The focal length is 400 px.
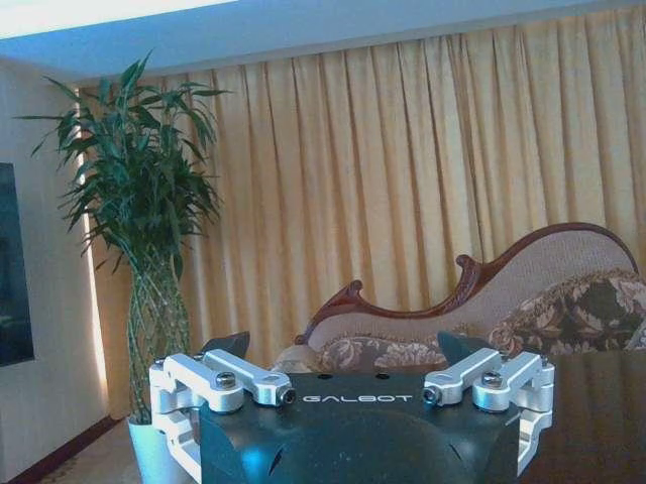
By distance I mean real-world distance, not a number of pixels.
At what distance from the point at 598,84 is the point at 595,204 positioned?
0.747 meters

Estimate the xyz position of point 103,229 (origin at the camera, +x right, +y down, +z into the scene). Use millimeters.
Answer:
(-1055, -85, 1877)

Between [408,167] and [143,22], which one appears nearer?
[143,22]

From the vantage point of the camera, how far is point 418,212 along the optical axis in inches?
99.23

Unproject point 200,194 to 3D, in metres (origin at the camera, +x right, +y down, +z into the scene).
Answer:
(-0.671, -0.286, 2.133)

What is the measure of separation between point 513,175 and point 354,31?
1.312m

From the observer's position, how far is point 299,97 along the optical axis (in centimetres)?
259.5

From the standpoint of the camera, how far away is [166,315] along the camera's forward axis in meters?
2.048

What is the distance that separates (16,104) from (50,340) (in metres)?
1.362

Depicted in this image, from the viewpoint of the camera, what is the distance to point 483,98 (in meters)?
2.502

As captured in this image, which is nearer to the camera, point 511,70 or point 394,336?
point 394,336

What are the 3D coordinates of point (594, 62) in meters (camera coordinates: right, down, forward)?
(1.666, -1.151, 2.446)

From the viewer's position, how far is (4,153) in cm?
211.7

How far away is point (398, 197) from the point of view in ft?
8.312

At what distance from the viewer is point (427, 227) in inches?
98.53

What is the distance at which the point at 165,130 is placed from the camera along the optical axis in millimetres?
2038

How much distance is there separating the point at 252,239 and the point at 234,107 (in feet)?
2.915

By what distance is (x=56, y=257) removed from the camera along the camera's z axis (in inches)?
94.39

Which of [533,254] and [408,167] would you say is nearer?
[533,254]

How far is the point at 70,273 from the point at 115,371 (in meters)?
0.735

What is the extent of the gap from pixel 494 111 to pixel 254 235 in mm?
1727
